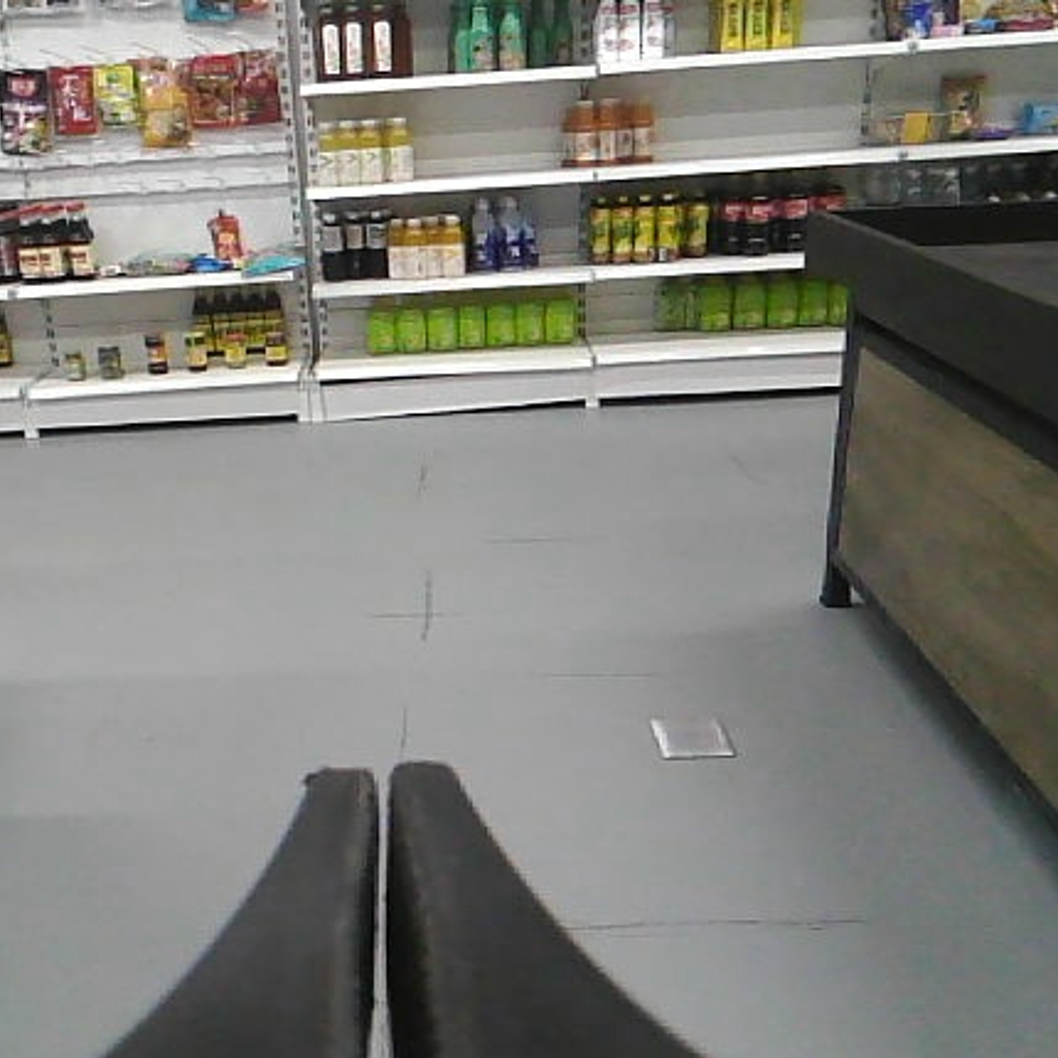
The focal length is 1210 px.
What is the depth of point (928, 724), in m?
1.967
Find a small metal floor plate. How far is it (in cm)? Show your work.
Pixel: (682, 736)
Opposite edges: (655, 739), (729, 739)
Span in pixels = 729 − 655 = 74 px
Real span ≈ 11.6 cm
Distance = focal length × real span / span in pixels = 1210 × 11.6 / 74 = 189.7 cm
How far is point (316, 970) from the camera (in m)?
0.081
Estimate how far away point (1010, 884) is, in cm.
158.6
